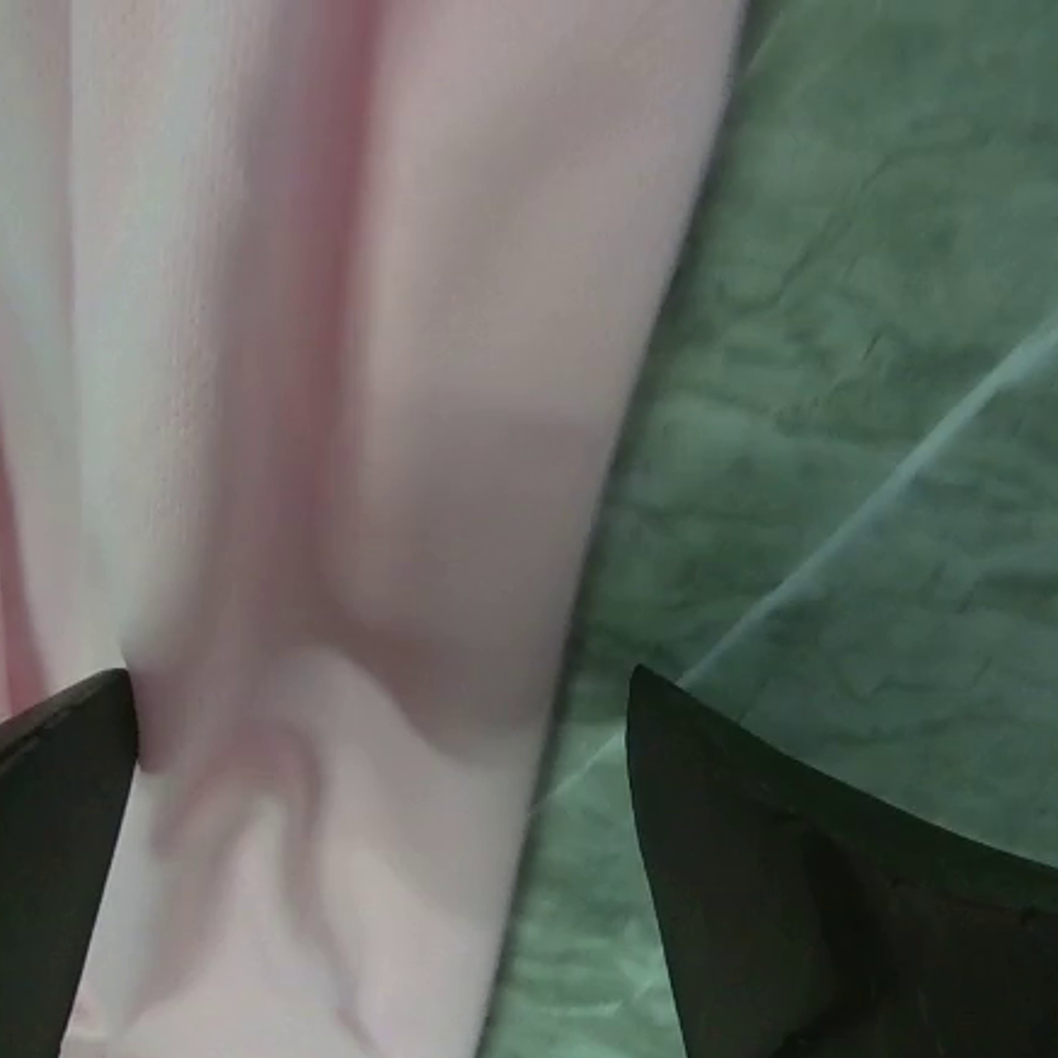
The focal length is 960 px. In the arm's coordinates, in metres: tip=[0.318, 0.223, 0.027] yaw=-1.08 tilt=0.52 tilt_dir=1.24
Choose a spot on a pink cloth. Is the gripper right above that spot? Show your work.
Pink cloth: at (190, 340)
Spot straight below the gripper: (399, 664)
Error right in the picture ~ -0.027 m
Error up in the picture ~ 0.054 m
Picture right, in the arm's axes = (cos(yaw), sin(yaw)) = (cos(-1.08), sin(-1.08)) = (0.471, -0.882)
Picture up, in the arm's axes = (-sin(yaw), cos(yaw)) = (0.882, 0.471)
Move = error right * picture right + error up * picture up = -0.027 * (0.471, -0.882) + 0.054 * (0.882, 0.471) = (0.035, 0.049) m
Goal = tip + move = (0.318, 0.223) + (0.035, 0.049) = (0.353, 0.272) m
Length of the move = sqrt(0.035**2 + 0.049**2) = 0.060 m
Lined up (within 0.02 m)? 0.060 >= 0.02, so no
